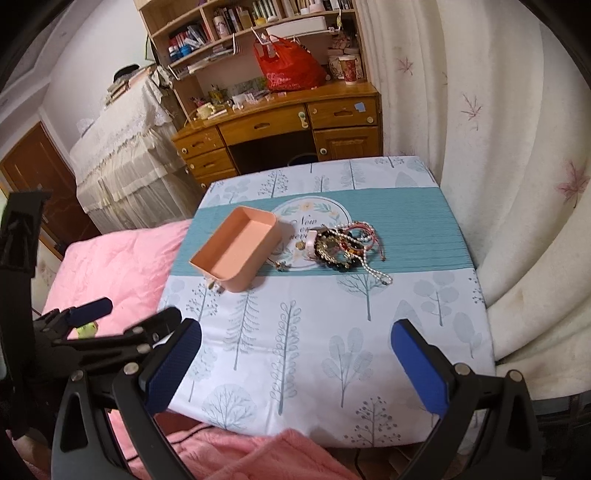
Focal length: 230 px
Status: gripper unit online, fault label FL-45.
Query: Tell which is farther away: point x=250, y=154 or point x=161, y=271.
Result: point x=250, y=154
Query: How far off is the spot at x=332, y=332 from whoever took this picture, in centimetres? Digits only.
Result: 33.1
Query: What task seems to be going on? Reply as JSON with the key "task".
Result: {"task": "putting the jewelry into the pink tray"}
Query: Which is nearer to the camera, would you say: point x=232, y=146 or point x=340, y=273?
Result: point x=340, y=273
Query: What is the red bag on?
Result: The red bag is on the wooden desk.
Query: Judging by depth only, is the desk at x=281, y=129 nearer to the viewer than point x=392, y=273?
Result: No
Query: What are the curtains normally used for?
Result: Covering a window
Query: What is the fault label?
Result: The fault label is FL-45.
